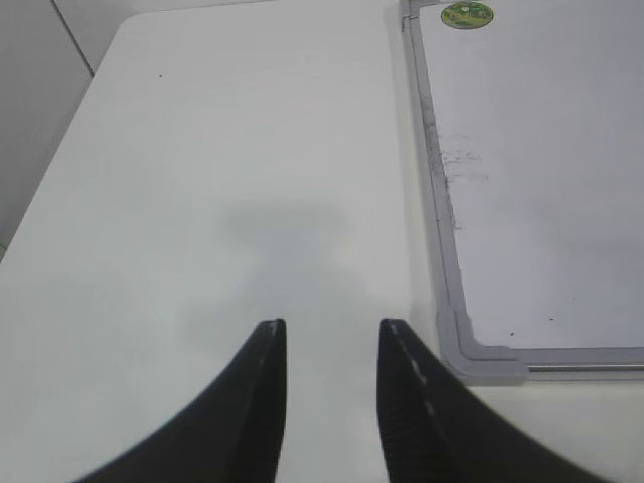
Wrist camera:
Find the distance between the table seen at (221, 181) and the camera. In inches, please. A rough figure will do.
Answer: 17 in
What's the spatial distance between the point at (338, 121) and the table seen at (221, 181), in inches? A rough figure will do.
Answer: 5 in
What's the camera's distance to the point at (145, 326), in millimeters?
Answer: 352 mm
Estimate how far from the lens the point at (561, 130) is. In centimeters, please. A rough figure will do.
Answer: 42 cm
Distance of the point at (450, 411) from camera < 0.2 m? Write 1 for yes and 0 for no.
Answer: 1
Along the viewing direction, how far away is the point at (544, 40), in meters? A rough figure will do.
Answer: 0.50 m
